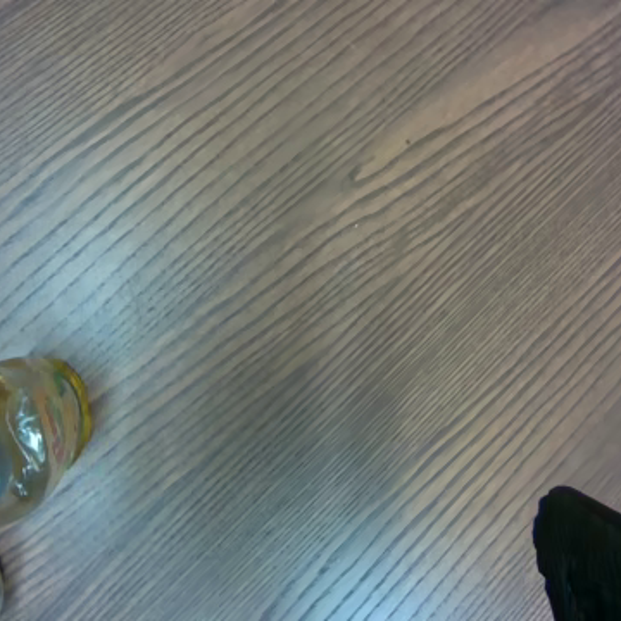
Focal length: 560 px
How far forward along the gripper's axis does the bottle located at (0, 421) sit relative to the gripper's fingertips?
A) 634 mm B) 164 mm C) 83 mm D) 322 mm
C
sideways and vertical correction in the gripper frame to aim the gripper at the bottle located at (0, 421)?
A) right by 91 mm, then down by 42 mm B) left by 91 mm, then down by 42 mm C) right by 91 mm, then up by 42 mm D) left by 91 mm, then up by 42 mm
B
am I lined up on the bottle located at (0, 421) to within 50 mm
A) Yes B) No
B
